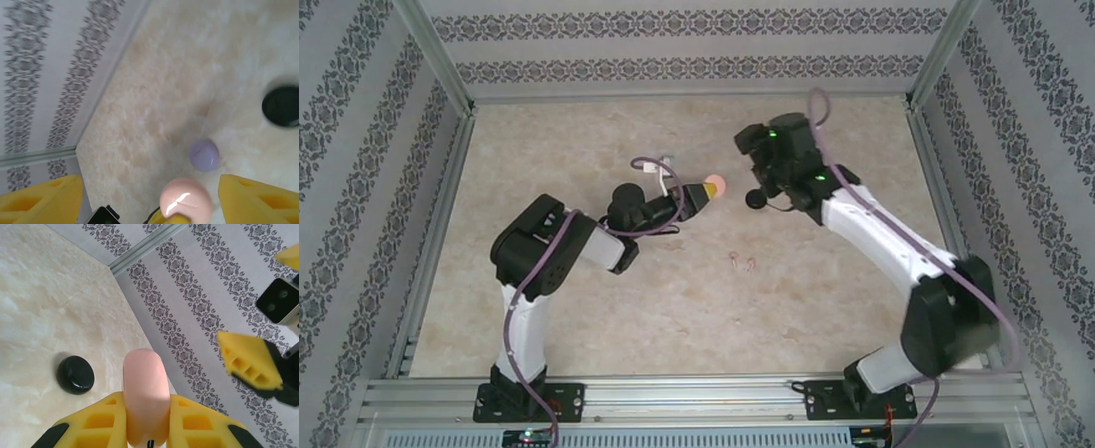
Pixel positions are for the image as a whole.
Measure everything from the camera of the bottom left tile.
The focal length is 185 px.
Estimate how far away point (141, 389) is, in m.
0.073
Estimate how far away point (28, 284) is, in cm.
24.5
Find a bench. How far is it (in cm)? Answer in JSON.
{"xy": [42, 294], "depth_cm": 26.0}
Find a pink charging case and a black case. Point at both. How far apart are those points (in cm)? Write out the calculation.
Pink charging case: at (144, 382), depth ≈ 7.5 cm
Black case: at (75, 374), depth ≈ 21.3 cm
Offset across the image ≈ 8.5 cm
Depth offset = 21.3 − 7.5 = 13.8 cm
Straight-line distance = √(offset across the image² + depth offset²) = √(8.5² + 13.8²) = 16.2 cm
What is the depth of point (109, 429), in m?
0.061
